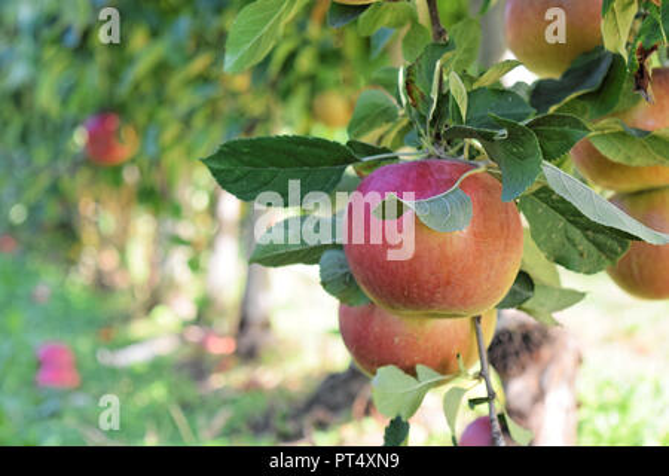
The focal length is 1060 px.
the green leaf near 278,165 width ... 3.1 cm
the ripe red apple near 434,253 width ... 7.6 cm
breadth of the blurred apple in background near 109,140 ... 6.9 cm
Distance (the blurred apple in background near 109,140, the ripe red apple near 434,253) ... 116.1 cm
proximity winner the green leaf near 278,165 vs the blurred apple in background near 109,140 ... the green leaf
